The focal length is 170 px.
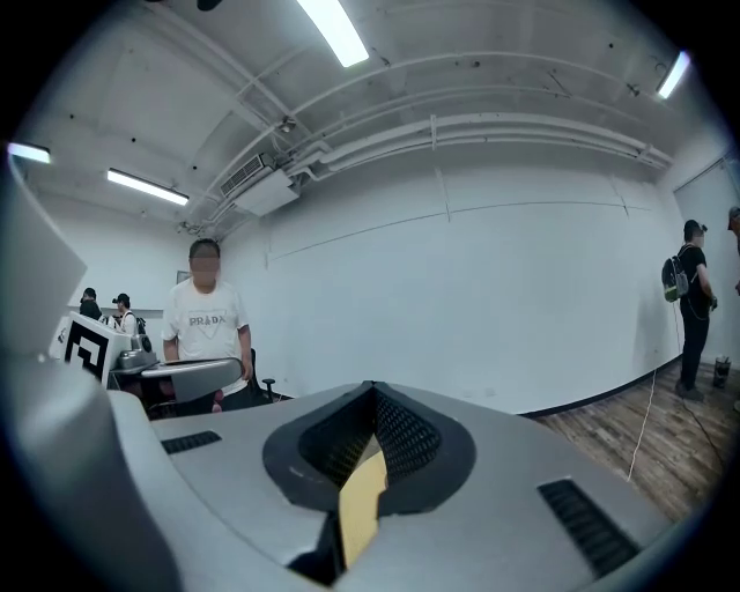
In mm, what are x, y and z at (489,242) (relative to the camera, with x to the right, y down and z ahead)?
(1087, -517, 1424)

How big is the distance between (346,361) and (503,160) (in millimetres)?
2892

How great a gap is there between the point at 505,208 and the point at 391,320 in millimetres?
1617

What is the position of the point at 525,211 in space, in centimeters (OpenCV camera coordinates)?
(149.4, -85.0, 129.2)

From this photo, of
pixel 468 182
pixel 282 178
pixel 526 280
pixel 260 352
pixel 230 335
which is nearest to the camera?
pixel 230 335

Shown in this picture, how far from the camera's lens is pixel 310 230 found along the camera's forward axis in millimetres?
2191

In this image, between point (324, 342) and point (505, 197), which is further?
point (324, 342)

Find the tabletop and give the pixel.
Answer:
(361, 504)

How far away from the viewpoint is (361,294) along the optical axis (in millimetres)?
1863

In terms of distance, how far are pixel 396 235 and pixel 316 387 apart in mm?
2066

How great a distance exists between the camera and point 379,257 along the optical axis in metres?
1.811

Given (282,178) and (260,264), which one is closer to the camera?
(282,178)

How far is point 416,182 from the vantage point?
5.619ft

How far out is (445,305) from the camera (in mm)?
1548

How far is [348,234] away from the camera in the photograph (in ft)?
6.467

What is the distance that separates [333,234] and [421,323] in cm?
145.9

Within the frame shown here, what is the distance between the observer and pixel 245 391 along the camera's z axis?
3.144 feet

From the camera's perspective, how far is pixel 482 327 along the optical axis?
4.638 ft
